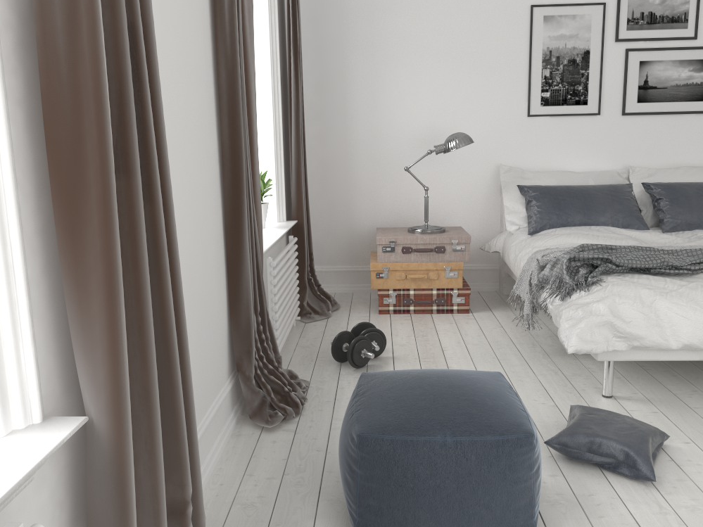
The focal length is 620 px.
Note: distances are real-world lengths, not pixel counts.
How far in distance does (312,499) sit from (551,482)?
32.9 inches

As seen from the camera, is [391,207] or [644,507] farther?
[391,207]

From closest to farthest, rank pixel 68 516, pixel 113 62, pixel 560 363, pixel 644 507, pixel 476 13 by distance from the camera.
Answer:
1. pixel 113 62
2. pixel 68 516
3. pixel 644 507
4. pixel 560 363
5. pixel 476 13

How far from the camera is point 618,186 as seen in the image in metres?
4.42

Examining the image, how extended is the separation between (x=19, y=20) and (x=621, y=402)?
108 inches

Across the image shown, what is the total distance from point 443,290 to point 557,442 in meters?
2.11

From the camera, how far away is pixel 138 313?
4.17 feet

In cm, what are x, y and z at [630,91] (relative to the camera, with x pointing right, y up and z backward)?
(211, 130, -473)

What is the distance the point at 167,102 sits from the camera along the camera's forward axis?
1.92 metres

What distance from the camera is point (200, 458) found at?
221cm

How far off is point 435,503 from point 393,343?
6.64ft

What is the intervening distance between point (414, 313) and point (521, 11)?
94.4 inches

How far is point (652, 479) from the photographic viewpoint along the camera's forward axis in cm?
212

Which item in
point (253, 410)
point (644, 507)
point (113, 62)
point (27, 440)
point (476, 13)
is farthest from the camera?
point (476, 13)

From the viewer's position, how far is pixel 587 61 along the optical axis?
15.4ft

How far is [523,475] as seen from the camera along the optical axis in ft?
5.79

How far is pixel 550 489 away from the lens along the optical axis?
2146 millimetres

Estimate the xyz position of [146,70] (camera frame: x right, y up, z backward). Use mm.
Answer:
(-427, 404, -1299)

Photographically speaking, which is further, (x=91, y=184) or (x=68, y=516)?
(x=68, y=516)

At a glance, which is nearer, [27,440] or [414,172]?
[27,440]

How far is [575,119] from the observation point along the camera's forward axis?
4790 mm

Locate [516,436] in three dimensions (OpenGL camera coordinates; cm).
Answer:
(46, -49, -176)

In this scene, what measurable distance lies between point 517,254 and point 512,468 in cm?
254
